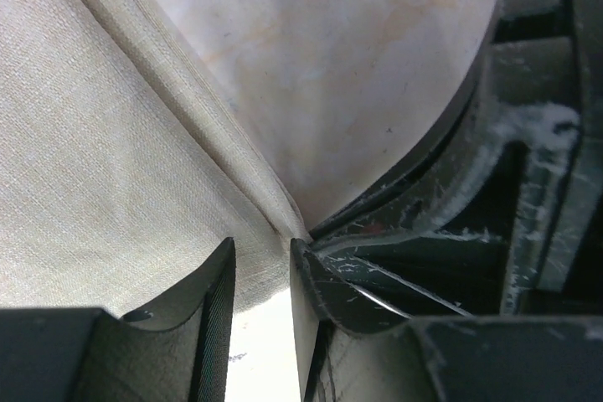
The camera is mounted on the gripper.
- Distance, please: fingertips to the cloth at (85, 173).
- around 7.5 cm
